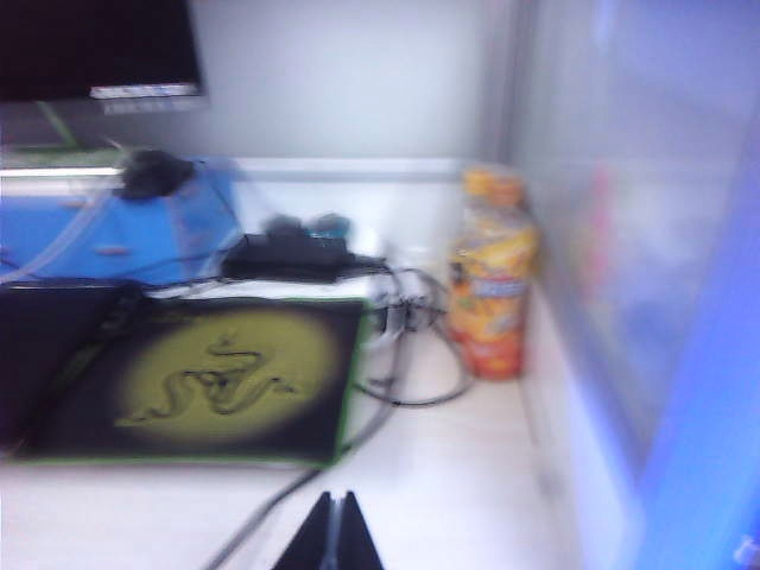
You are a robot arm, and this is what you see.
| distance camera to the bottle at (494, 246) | 21.9 inches. |
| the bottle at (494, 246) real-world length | 9.2 inches. |
